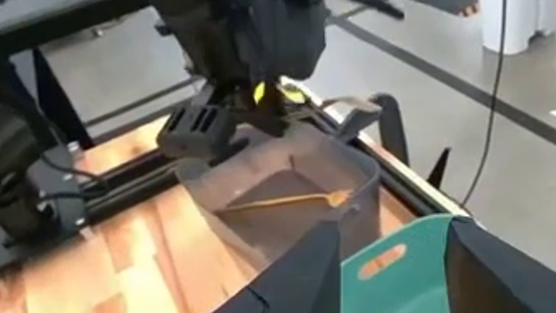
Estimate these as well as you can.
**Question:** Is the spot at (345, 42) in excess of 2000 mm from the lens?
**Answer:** Yes.

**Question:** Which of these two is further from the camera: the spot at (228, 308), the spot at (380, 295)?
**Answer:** The spot at (380, 295).

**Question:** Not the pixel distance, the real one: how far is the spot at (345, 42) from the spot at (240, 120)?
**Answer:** 2447 mm.

